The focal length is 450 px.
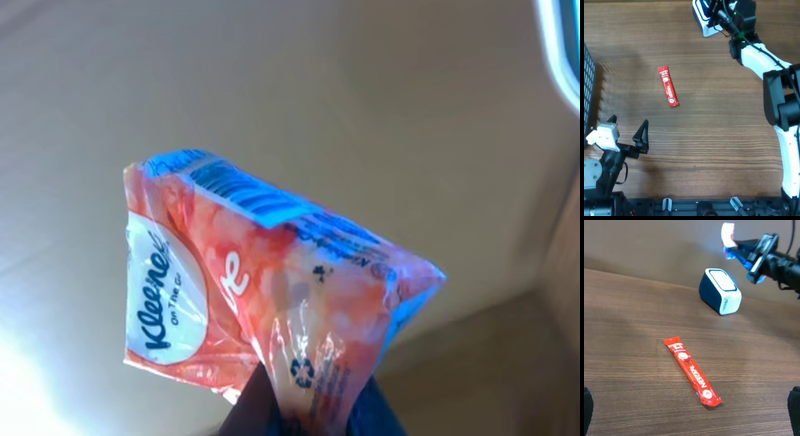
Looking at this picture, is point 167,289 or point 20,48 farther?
point 20,48

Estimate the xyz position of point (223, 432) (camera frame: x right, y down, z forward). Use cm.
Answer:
(-0.9, 3.0, 6.3)

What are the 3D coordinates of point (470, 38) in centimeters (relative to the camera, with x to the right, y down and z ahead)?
(8.0, -7.9, 18.9)

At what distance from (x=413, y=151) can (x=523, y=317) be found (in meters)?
0.614

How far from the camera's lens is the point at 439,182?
301mm

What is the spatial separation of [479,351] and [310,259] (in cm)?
78.7

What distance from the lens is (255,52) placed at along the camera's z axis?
0.165 meters

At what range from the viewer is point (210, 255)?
90 mm

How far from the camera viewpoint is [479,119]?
24.8cm

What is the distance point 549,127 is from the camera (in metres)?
0.277

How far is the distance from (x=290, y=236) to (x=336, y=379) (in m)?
0.025

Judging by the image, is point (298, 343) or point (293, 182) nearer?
point (298, 343)

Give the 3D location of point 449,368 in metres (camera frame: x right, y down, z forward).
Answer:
(0.283, 0.265, 0.769)

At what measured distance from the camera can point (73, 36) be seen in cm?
14.2

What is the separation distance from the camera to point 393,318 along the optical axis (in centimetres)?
7.0

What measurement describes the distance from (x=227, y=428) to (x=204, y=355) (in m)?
0.045

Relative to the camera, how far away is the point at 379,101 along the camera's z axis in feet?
0.687

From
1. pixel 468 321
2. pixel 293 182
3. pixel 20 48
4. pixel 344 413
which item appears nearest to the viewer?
pixel 344 413

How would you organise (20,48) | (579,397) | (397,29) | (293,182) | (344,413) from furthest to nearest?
(579,397), (293,182), (397,29), (20,48), (344,413)

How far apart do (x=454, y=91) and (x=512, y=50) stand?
0.031 meters

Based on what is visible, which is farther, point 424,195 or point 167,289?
point 424,195

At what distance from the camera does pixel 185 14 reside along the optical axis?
14.5 centimetres

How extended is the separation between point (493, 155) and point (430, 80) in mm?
111
